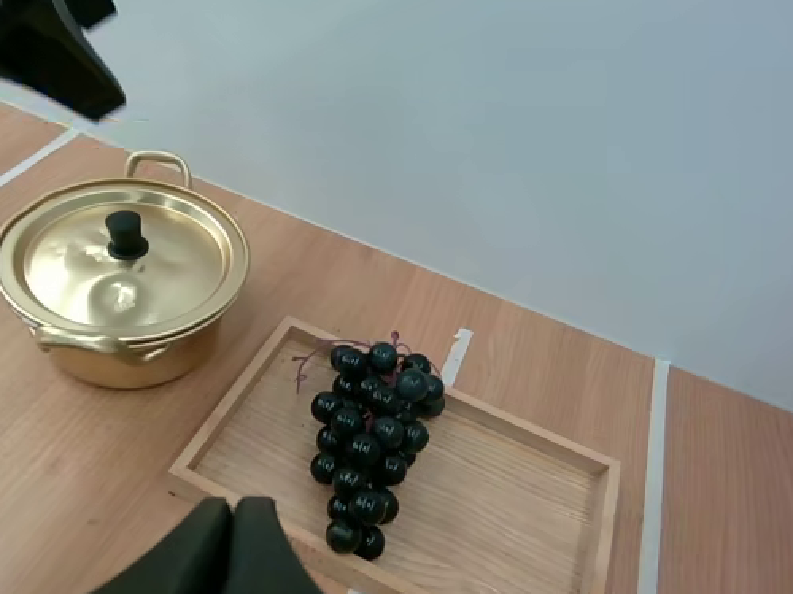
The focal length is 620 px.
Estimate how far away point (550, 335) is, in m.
0.532
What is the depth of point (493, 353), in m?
0.508
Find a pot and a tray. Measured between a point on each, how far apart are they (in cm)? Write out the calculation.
Pot: at (119, 342), depth ≈ 36.8 cm
Tray: at (510, 512), depth ≈ 40.1 cm
Difference in the image plane ≈ 26.8 cm
Depth difference = 40.1 - 36.8 = 3.3 cm
Straight-line distance = sqrt(difference in the image plane^2 + depth difference^2) = sqrt(26.8^2 + 3.3^2) = 27.0 cm
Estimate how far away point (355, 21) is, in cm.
45.4
